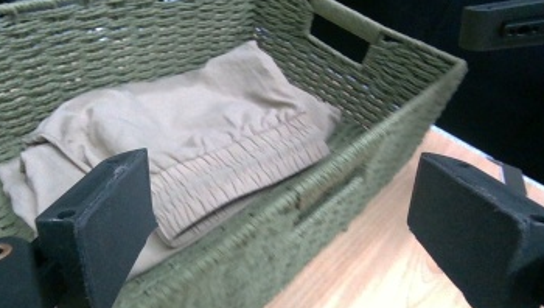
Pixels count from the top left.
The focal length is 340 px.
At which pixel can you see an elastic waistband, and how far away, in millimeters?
232,178, 264 mm
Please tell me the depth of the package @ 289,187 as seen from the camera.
I'd need a view that shows the package, and this one doesn't.
